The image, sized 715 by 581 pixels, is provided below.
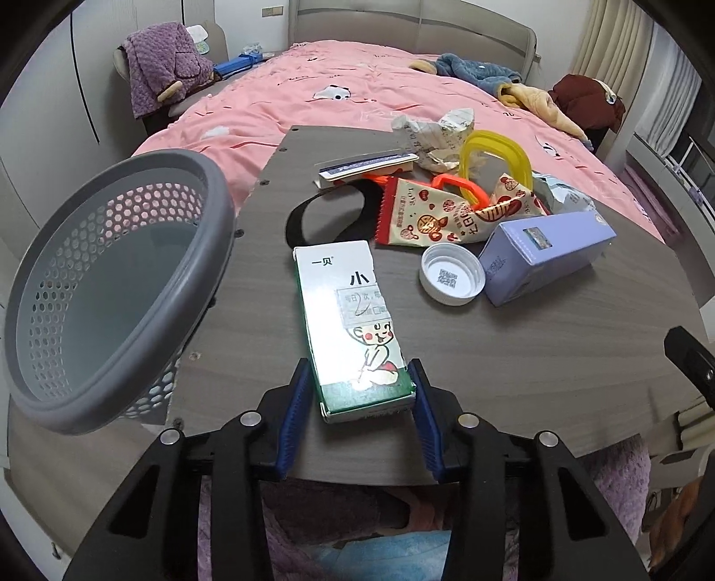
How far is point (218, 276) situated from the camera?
0.490ft

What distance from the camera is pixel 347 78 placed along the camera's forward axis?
23.27 inches

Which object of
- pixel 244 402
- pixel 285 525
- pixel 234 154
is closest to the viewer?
pixel 244 402

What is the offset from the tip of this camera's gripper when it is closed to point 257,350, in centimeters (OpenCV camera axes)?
(-5.1, -1.2, 0.2)

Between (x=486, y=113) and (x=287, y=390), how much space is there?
2.540 ft

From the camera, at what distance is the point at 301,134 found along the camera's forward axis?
9.67 inches

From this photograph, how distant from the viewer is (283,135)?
16.28 inches

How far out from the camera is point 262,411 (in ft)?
0.27

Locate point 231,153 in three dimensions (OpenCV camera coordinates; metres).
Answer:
(-0.210, -0.252, 0.370)

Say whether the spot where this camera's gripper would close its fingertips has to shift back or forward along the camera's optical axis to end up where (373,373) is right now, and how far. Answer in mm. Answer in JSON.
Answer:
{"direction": "back", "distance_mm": 29}

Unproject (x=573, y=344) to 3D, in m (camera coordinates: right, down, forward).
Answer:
(0.151, 0.028, 0.149)

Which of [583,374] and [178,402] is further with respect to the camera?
[583,374]

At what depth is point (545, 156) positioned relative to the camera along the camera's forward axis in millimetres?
458

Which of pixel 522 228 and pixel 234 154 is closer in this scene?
pixel 522 228

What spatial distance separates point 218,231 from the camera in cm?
14.8

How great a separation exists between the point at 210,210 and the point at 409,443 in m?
0.17

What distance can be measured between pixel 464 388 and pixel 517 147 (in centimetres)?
20.2

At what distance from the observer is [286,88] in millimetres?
552

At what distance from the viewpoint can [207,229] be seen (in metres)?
0.14

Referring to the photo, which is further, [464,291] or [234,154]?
[234,154]

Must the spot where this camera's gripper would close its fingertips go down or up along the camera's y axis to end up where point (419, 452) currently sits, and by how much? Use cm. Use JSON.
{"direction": "down", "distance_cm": 3.4}

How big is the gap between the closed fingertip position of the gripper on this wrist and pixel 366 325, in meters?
0.03

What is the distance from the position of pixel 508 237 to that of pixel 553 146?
2.407ft

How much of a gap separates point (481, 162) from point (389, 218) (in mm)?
117

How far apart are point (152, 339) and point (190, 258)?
0.159 feet

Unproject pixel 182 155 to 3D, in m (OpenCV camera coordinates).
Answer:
(-0.160, -0.136, 0.184)

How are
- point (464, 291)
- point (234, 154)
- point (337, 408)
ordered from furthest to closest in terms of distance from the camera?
point (234, 154), point (464, 291), point (337, 408)
